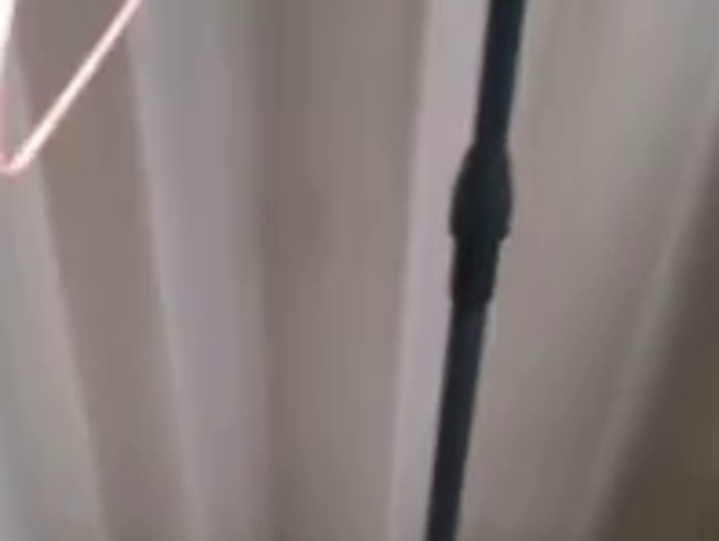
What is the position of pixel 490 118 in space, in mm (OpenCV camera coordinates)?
(67, -78, 641)

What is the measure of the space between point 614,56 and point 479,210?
30.2cm

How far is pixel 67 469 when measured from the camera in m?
1.023

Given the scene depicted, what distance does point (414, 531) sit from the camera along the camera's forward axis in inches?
46.37

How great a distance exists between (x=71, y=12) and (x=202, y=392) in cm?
34.3

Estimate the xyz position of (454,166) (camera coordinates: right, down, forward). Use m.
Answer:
(0.068, -0.077, 0.909)

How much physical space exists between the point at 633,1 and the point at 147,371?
457 millimetres

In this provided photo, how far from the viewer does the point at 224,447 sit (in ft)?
3.424

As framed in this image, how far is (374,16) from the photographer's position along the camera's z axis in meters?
0.826

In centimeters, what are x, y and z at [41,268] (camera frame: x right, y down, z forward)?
(-23.9, -0.1, 89.5)

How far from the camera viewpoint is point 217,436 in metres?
1.022

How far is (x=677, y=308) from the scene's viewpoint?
1087mm

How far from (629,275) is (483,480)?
0.997 ft

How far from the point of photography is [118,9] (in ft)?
2.462

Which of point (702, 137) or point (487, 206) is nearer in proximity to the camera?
point (487, 206)

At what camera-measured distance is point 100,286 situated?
904 millimetres

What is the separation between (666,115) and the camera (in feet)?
3.079

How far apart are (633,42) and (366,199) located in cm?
22.6

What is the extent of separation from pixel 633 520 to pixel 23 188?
0.807 metres
